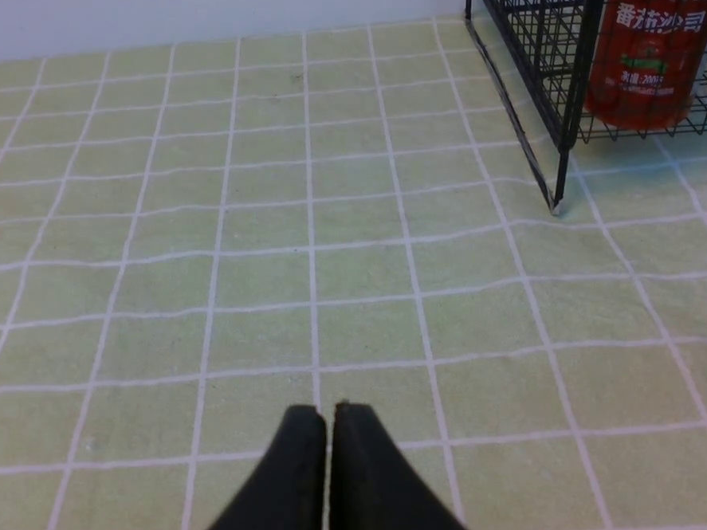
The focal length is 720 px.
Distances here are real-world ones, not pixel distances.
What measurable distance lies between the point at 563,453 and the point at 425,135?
0.224m

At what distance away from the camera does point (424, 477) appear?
0.265m

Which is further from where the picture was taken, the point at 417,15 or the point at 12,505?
the point at 417,15

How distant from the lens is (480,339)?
1.030ft

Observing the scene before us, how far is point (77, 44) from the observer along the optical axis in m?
0.541

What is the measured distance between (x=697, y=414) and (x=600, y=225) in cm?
11.5

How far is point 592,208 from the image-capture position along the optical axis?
37.7 cm

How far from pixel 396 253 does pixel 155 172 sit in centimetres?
15.9

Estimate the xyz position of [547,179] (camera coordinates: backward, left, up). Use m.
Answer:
(-0.391, -0.103, 0.045)

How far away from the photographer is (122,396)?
0.975 ft

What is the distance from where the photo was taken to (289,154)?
0.429 metres

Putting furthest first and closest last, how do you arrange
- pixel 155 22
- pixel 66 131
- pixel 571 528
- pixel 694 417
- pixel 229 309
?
pixel 155 22 > pixel 66 131 > pixel 229 309 > pixel 694 417 > pixel 571 528

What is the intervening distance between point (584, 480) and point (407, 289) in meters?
0.116

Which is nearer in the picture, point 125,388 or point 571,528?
point 571,528

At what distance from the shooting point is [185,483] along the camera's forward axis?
0.871 ft

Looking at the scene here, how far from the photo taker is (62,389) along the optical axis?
0.988 ft

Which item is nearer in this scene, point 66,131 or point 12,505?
point 12,505

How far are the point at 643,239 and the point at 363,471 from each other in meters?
0.303

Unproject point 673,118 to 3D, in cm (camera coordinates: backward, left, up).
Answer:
(-37.8, -16.2, 7.4)

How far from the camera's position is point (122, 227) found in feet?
1.254

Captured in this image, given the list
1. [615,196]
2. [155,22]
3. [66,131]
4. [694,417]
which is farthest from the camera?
[155,22]

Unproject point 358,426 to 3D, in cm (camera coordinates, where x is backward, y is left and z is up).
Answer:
(-10.3, -0.1, -2.3)

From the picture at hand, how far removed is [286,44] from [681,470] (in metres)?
0.399
